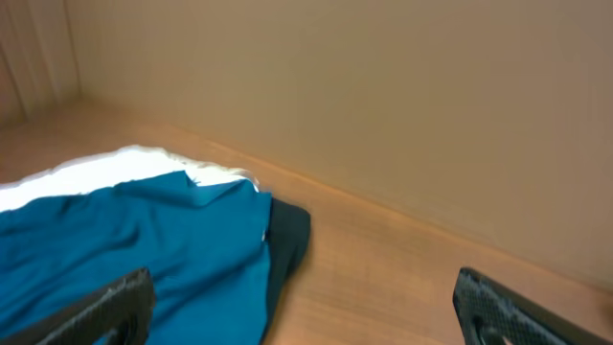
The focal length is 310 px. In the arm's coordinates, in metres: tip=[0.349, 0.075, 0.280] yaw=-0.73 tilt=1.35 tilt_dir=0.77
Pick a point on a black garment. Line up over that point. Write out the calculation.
Black garment: pixel (288, 235)
Where the gripper would land: below the image
Offset right in the image ≈ 0.049 m
Offset up in the image ≈ 0.233 m
Image right, in the arm's axes = (cos(yaw), sin(yaw)) = (cos(-0.73), sin(-0.73)) = (0.745, -0.667)
Image up, in the arm's axes = (-sin(yaw), cos(yaw)) = (0.667, 0.745)
Move = offset right × image right + offset up × image up = 0.049 × (0.745, -0.667) + 0.233 × (0.667, 0.745) = (0.192, 0.141) m
New position = tip + move = (0.349, 0.075) + (0.192, 0.141) = (0.541, 0.216) m
Distance to move = √(0.192² + 0.141²) = 0.238 m
Lined up before moving (within 0.02 m)? 0.238 ≥ 0.02, so no
